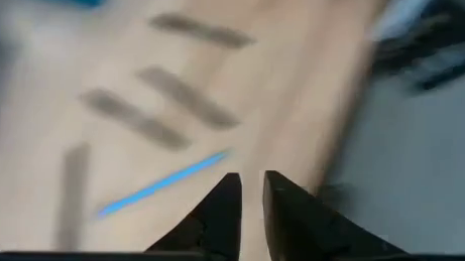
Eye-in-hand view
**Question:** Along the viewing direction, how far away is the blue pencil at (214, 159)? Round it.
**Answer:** 43 cm.

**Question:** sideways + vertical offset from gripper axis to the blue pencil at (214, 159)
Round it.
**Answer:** 1 cm to the left, 13 cm down.

